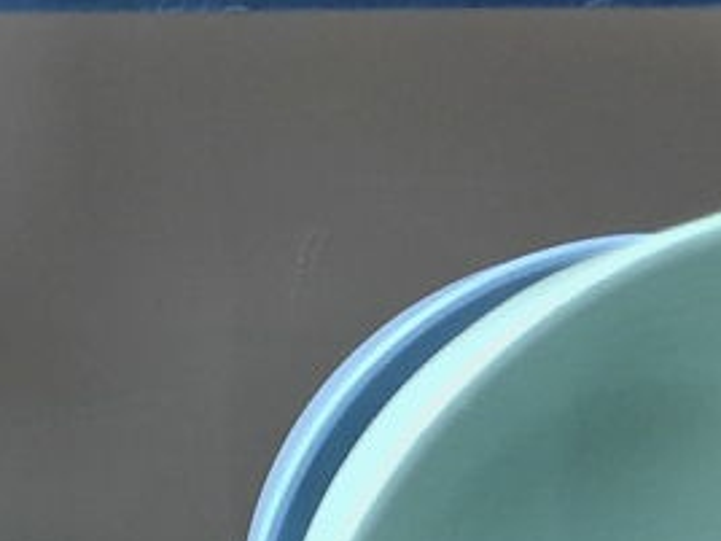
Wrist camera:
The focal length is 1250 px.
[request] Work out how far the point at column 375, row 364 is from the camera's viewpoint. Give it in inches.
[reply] 8.3in.
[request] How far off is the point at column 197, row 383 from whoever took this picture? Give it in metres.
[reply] It's roughly 0.246m from the lens.
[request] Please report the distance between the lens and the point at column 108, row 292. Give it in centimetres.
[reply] It's 23.9cm away.
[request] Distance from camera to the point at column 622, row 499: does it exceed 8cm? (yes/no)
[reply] yes
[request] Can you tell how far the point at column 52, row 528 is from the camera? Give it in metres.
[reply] Estimated at 0.239m.
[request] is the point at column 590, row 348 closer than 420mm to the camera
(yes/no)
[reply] yes
